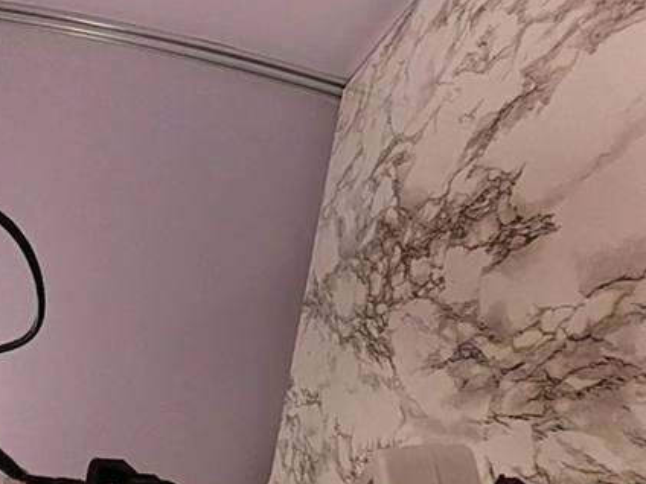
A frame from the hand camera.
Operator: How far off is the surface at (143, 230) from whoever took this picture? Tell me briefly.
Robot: The distance from the camera to the surface at (143, 230) is 79.6cm.
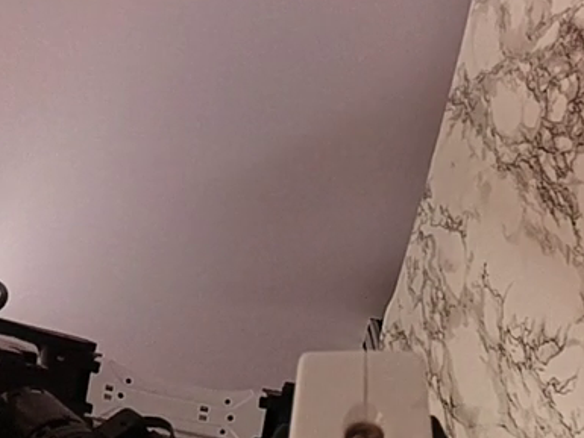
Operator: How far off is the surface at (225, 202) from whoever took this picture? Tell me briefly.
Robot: The distance from the camera to the surface at (225, 202) is 72.1cm.
